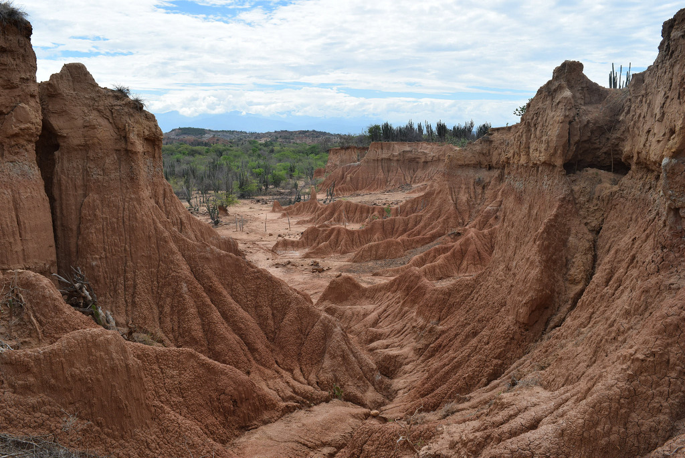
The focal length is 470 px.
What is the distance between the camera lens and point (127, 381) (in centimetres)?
837

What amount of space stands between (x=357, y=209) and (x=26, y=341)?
34912 mm

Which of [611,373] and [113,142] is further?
[113,142]

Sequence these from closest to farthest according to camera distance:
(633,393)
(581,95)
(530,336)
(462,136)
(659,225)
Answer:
(633,393), (659,225), (530,336), (581,95), (462,136)

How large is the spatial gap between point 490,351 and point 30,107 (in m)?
12.2

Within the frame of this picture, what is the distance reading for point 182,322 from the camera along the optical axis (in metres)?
11.7

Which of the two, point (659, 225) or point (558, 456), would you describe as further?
point (659, 225)

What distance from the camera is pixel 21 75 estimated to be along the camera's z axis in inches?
404

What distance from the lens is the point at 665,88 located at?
9.12m

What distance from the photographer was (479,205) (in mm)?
29828

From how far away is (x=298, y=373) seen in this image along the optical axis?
12383 mm

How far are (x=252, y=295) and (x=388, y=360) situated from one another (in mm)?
4947

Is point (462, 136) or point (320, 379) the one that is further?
point (462, 136)

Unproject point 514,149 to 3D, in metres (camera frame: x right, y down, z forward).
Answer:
(6.00, -2.77, 16.42)

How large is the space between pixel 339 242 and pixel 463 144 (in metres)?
33.2

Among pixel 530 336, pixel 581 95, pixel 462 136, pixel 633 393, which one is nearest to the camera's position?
pixel 633 393

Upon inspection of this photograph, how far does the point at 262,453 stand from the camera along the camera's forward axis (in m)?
9.45

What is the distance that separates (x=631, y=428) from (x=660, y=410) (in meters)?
0.45

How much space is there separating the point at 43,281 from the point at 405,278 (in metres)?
13.1

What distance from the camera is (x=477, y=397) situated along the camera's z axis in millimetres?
10281

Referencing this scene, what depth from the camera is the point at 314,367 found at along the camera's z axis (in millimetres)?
12703

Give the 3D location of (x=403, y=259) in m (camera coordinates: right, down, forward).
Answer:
(3.63, 1.82, 28.14)

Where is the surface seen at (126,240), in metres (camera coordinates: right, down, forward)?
(-5.50, 0.30, 11.98)
